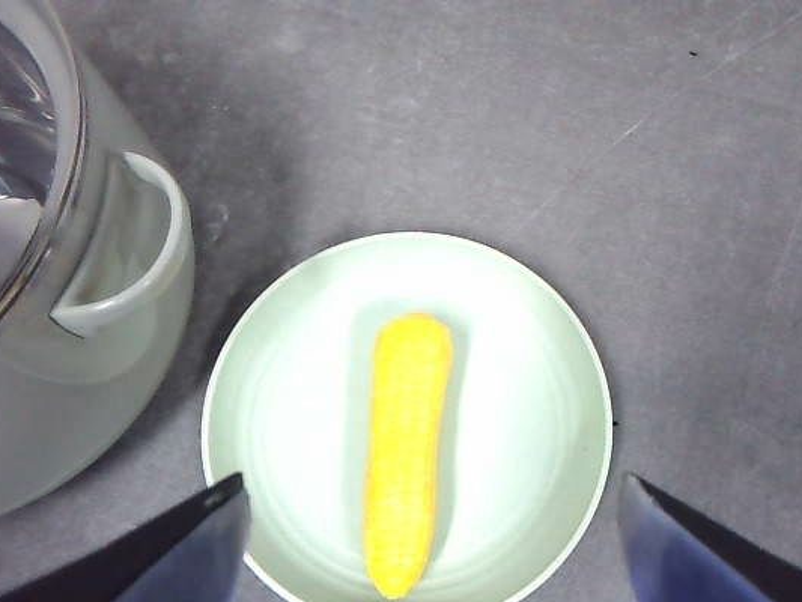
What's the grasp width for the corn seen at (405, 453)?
From the image, the width of the corn seen at (405, 453) is estimated at 32 mm.
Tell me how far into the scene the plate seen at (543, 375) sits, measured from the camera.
Relative to the camera, the plate seen at (543, 375) sits at a depth of 355 mm.
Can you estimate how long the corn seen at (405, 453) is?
The actual length of the corn seen at (405, 453) is close to 133 mm.
